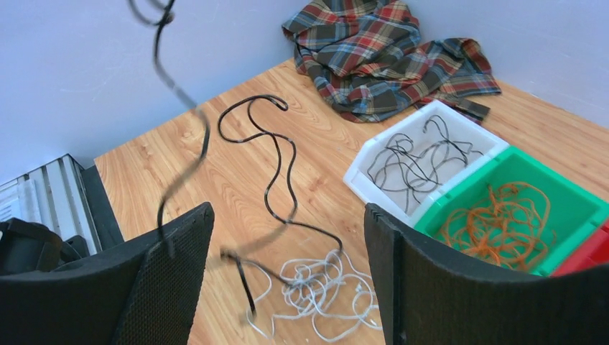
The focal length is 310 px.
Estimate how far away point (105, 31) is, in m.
0.510
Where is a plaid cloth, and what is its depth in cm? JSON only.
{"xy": [377, 75], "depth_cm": 58.8}
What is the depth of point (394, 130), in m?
0.432
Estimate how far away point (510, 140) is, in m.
0.498
